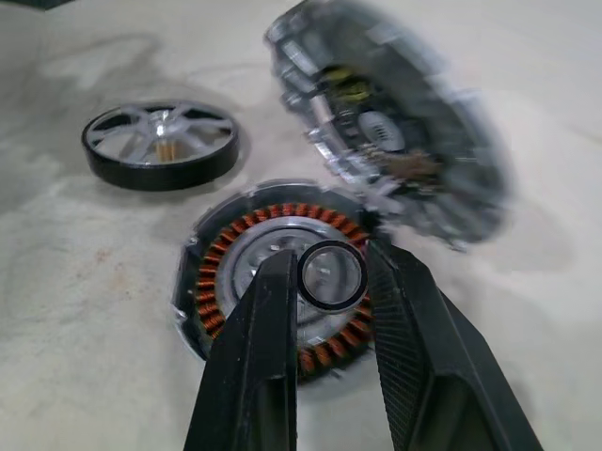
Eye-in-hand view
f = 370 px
Could you estimate how far the surface at [228, 301] is from the camera (inches)? Return JSON.
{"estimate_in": 5.8}
For this image, determine the depth of the surface at [509, 291]. (in inches) Return JSON.
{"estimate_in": 6.1}
Work out which of the surface at [88, 129] and the surface at [439, 151] is closer to the camera. Return JSON.
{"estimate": "surface at [439, 151]"}
What's the 3D distance the surface at [342, 86] to the surface at [114, 130] (inches)? Return JSON.
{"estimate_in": 5.5}
Given 10 in, is the surface at [114, 130] nearer the camera than that? Return JSON.
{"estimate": true}
Are the camera and the surface at [349, 178] separated by more than 8 in? Return JSON.
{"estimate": false}
Give me the depth of the surface at [342, 86]. (in inches) Return JSON.
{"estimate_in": 4.5}
Could you tell me how far apart the surface at [349, 178] and the surface at [228, 301] really are (inches)? Return JSON.
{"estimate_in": 2.6}
